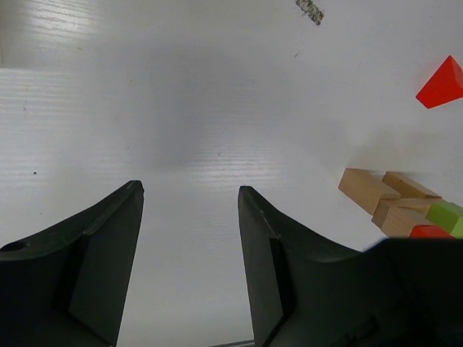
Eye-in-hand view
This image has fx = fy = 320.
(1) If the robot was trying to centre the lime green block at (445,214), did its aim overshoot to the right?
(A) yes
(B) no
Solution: B
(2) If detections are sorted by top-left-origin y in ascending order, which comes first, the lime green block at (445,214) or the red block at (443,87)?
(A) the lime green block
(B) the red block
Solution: B
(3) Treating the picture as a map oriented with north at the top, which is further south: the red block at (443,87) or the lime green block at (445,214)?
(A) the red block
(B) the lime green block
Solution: B
